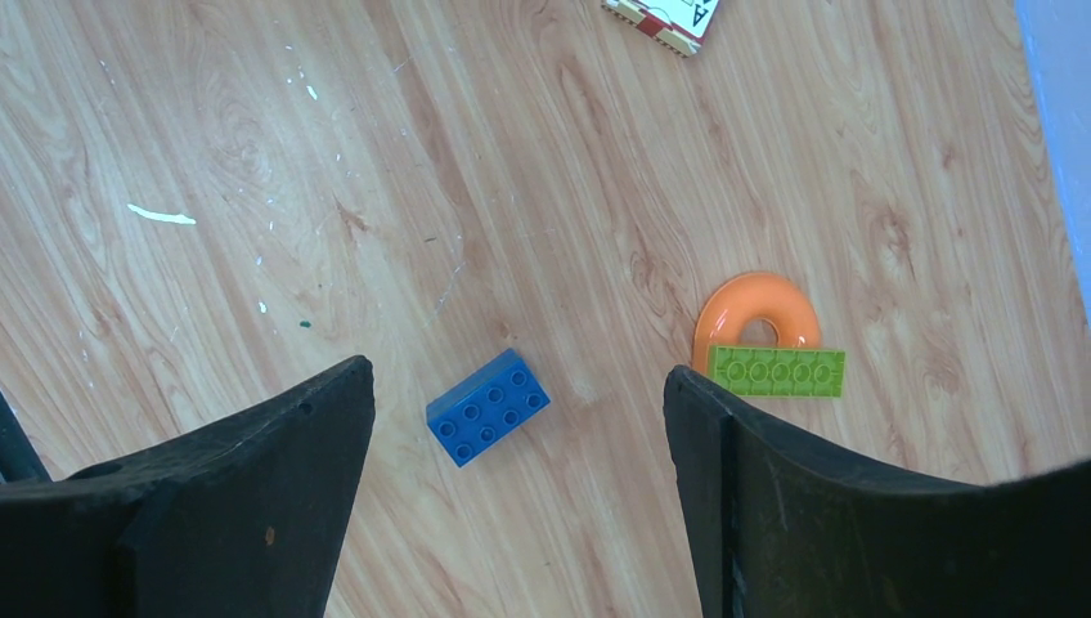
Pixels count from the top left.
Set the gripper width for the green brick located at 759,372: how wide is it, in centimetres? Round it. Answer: 3 centimetres
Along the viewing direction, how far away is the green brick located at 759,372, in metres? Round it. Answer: 0.35 metres
